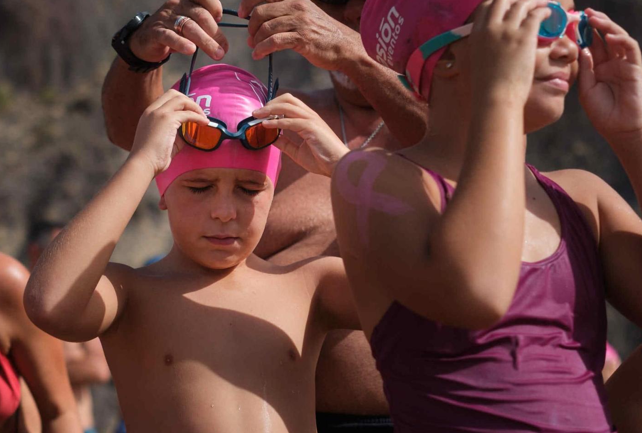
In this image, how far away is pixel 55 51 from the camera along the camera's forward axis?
18.4m

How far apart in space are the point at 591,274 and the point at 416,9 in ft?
2.43

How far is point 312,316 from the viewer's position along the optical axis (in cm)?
289

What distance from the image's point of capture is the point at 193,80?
3.07 m

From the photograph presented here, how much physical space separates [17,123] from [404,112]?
15.1 metres

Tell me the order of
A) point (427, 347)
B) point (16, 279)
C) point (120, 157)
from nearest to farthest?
point (427, 347) → point (16, 279) → point (120, 157)

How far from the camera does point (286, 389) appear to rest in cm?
274

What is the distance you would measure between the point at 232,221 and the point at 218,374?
1.50 feet

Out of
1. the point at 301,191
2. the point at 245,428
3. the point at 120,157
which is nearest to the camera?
the point at 245,428

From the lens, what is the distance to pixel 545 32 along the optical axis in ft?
6.49

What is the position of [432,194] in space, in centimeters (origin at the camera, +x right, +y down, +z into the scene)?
(24, -5, 201)

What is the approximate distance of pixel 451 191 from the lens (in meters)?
2.05

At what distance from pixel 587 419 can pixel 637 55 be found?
90cm

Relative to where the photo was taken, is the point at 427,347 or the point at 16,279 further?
the point at 16,279

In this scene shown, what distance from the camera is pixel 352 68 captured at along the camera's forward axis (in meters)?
2.91

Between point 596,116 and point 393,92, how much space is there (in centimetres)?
87

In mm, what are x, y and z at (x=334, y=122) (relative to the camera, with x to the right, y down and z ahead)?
(52, -349, 3437)

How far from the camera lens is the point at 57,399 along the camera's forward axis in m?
3.93

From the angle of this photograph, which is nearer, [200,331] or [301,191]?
[200,331]

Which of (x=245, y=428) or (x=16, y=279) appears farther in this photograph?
(x=16, y=279)

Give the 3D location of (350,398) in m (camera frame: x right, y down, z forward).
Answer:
(0.09, 0.58, 2.95)

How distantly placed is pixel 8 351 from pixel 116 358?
1.43 m

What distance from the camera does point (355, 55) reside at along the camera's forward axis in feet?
9.52
